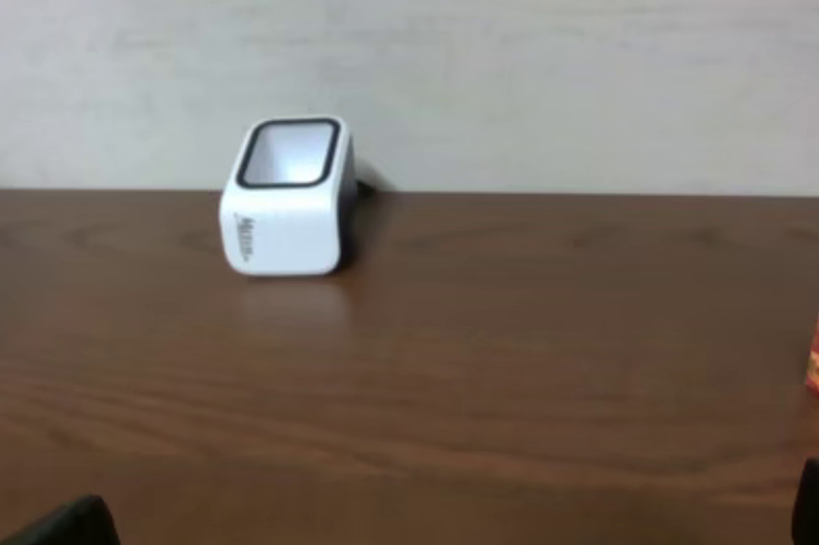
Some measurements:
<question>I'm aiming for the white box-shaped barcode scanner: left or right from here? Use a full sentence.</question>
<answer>From the hand's current position, the white box-shaped barcode scanner is to the left.</answer>
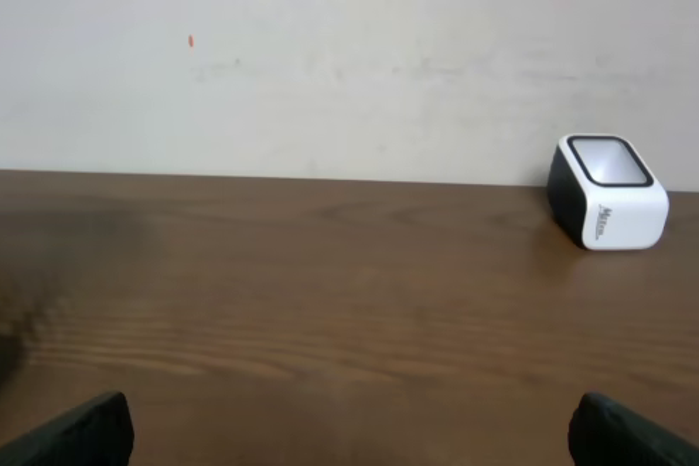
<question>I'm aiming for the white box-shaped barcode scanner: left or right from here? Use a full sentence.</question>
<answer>From the hand's current position, the white box-shaped barcode scanner is to the right.</answer>
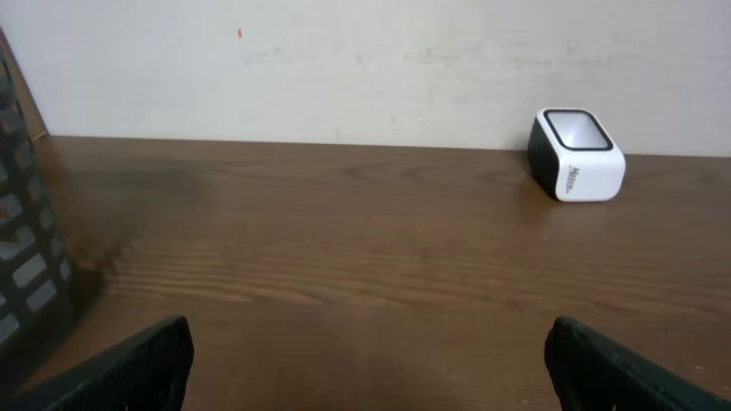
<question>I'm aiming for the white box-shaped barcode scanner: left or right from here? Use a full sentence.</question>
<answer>From the hand's current position, the white box-shaped barcode scanner is to the right.</answer>
